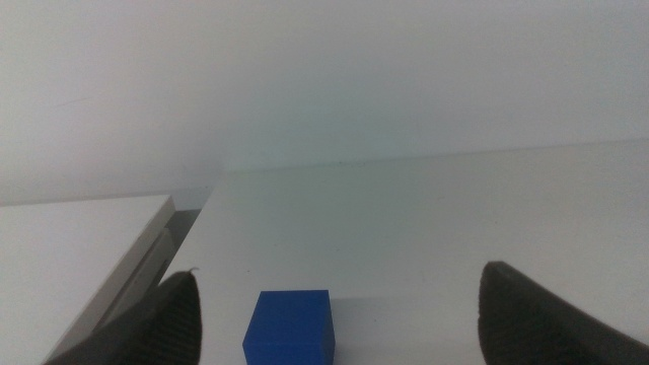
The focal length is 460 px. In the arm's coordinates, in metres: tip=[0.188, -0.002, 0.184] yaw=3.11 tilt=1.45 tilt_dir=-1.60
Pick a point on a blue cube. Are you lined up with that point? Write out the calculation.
Blue cube: pixel (289, 339)
Spot straight below the gripper: below the picture
Offset right in the picture ~ -0.035 m
Offset up in the picture ~ 0.121 m
Picture right, in the arm's axes = (cos(yaw), sin(yaw)) = (cos(3.11), sin(3.11)) = (-1.000, 0.032)
Picture up, in the arm's axes = (-sin(yaw), cos(yaw)) = (-0.032, -1.000)
Move = offset right * picture right + offset up * picture up = -0.035 * (-1.000, 0.032) + 0.121 * (-0.032, -1.000) = (0.031, -0.122) m
Target = tip + move = (0.188, -0.002) + (0.031, -0.122) = (0.219, -0.124) m
Length of the move = sqrt(0.031**2 + (-0.122)**2) = 0.126 m
Lined up (within 0.02 m)? 0.126 >= 0.02, so no
